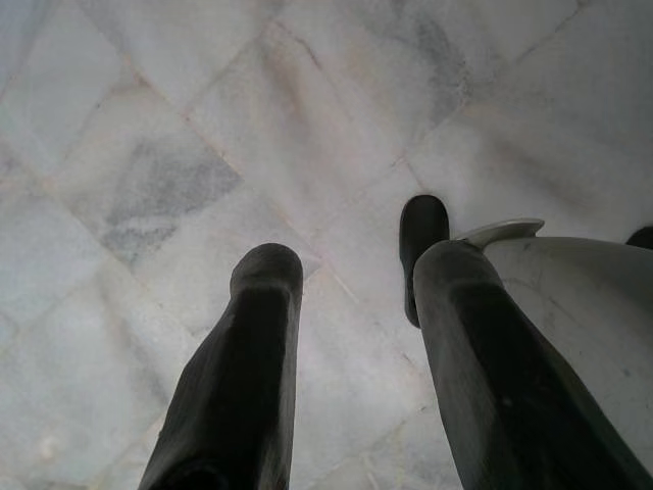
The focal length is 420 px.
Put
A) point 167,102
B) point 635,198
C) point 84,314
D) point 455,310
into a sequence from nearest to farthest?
point 455,310 < point 635,198 < point 167,102 < point 84,314

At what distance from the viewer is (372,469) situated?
64.3cm

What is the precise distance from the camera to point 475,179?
0.577 metres

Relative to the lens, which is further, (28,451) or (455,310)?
(28,451)

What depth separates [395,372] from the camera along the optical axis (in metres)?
0.623

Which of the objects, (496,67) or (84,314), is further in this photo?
(84,314)

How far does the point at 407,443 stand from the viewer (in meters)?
0.632

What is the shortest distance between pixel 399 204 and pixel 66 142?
0.517 metres

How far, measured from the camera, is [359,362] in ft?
2.062

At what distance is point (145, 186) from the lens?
643 mm

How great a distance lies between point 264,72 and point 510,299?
59.5 centimetres

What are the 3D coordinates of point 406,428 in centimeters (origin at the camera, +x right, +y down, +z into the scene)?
(11.5, 27.7, 62.9)

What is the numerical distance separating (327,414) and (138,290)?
35.3 centimetres

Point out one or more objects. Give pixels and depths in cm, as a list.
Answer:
- tiled floor (153, 132): 63.0 cm

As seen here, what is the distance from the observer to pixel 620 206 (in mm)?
557

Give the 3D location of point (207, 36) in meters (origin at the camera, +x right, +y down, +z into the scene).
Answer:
(-0.175, -0.296, 0.604)

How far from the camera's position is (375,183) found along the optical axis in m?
0.594

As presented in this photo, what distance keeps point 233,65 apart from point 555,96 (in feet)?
1.452
